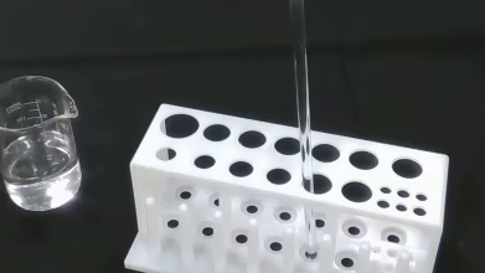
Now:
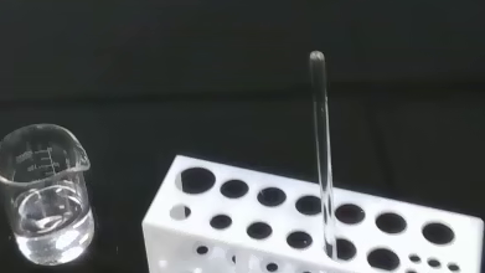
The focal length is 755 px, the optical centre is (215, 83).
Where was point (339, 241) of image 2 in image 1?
[315, 176]
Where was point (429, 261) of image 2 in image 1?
[399, 192]
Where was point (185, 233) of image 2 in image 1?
[171, 173]
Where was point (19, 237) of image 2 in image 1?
[9, 185]
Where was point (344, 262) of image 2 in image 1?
[320, 194]
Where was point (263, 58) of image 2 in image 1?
[241, 20]
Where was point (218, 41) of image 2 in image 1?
[197, 4]
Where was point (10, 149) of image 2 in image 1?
[1, 100]
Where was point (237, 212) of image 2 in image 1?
[220, 153]
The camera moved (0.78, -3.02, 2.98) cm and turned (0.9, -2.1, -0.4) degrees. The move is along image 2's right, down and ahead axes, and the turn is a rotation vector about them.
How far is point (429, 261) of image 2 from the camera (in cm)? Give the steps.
Match in image 1: (399, 192)
Lens distortion: small
Corrected for the turn = (399, 192) rotated by (-0.9, 2.1, 0.4) degrees = (428, 207)
Parallax in y = 207 - 261 = -54 px
Pixels from centre = 207 - 83 = 124 px
Depth = (focal length * move down - pixels from centre * move ahead) / parallax = (755 * (-3.02) - 124 * 2.98) / (-54) = (-2280.1 - 369.52) / (-54) = -2649.62 / (-54) = 49.1 cm
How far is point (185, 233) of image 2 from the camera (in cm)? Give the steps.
Match in image 1: (171, 173)
Lens distortion: small
Corrected for the turn = (171, 173) rotated by (-0.9, 2.1, 0.4) degrees = (198, 185)
Parallax in y = 185 - 233 = -48 px
Pixels from centre = 185 - 83 = 102 px
Depth = (focal length * move down - pixels from centre * move ahead) / parallax = (755 * (-3.02) - 102 * 2.98) / (-48) = (-2280.1 - 303.96) / (-48) = -2584.06 / (-48) = 53.8 cm
